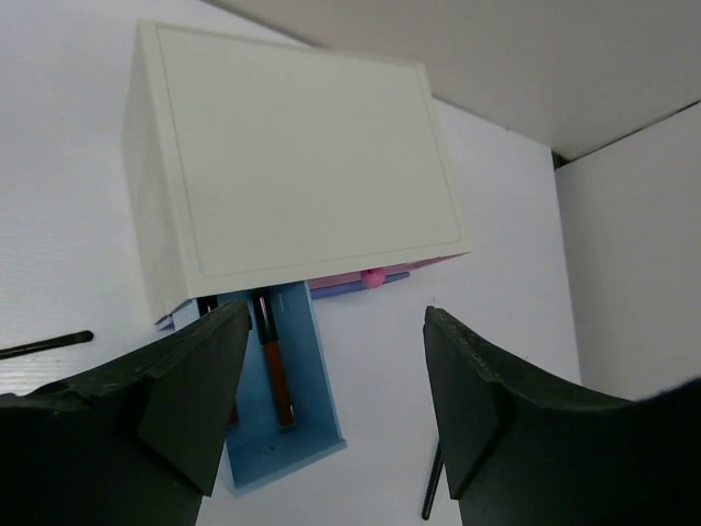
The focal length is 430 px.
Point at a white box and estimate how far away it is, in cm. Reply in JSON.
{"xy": [308, 153], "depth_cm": 29.7}
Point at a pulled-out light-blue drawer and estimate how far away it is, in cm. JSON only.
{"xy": [286, 452], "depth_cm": 27.0}
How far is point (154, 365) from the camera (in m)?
0.089
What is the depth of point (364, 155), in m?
0.322
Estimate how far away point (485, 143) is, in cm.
66.8
